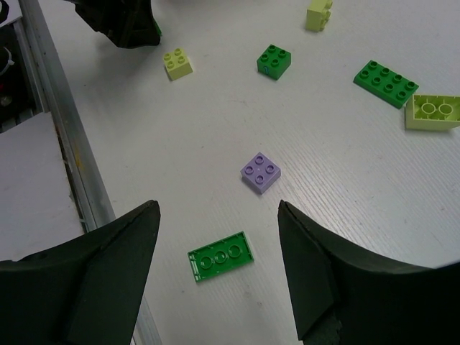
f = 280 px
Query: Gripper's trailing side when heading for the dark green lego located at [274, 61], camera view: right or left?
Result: Left.
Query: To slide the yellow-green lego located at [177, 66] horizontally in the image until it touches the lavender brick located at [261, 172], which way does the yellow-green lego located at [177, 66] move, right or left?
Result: Right.
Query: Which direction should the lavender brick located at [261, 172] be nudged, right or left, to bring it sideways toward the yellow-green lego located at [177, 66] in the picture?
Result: Left.
